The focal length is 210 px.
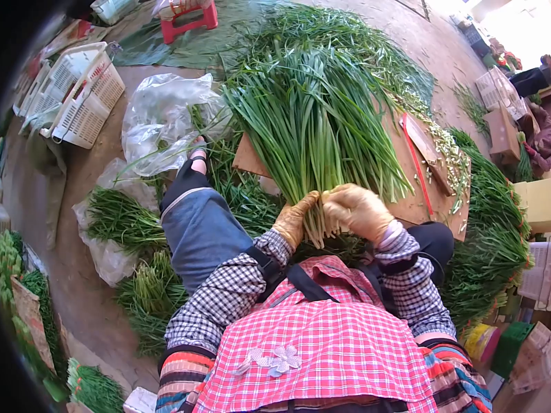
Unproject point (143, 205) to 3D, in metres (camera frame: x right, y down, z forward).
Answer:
(-0.564, -0.012, 0.766)

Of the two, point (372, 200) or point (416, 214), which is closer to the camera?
point (372, 200)

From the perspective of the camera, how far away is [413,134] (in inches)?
19.91

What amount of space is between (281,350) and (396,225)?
0.839ft

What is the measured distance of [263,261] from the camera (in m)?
0.36

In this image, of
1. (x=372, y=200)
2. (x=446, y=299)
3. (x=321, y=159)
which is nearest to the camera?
(x=372, y=200)

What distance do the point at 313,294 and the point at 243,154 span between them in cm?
31.5

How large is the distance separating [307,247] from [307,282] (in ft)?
1.00

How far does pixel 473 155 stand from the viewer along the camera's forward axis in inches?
28.80

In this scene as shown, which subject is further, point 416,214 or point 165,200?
point 416,214

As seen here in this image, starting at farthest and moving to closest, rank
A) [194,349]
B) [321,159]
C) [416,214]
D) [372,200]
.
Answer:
[416,214], [321,159], [372,200], [194,349]

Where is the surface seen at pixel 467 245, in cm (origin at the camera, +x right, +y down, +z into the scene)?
(85.9, 17.1, 64.8)

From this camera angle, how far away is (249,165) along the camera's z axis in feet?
1.47

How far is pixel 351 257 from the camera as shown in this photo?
71.6cm

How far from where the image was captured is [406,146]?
0.50 metres

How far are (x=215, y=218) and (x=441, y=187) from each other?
2.082ft

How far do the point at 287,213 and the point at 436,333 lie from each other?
0.34 m

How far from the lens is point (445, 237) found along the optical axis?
0.41 m

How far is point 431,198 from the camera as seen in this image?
50.1 cm

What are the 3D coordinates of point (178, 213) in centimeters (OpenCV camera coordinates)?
(-17.5, 1.1, 35.2)

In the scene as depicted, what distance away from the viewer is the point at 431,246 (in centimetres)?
40.0

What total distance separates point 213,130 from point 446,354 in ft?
3.17
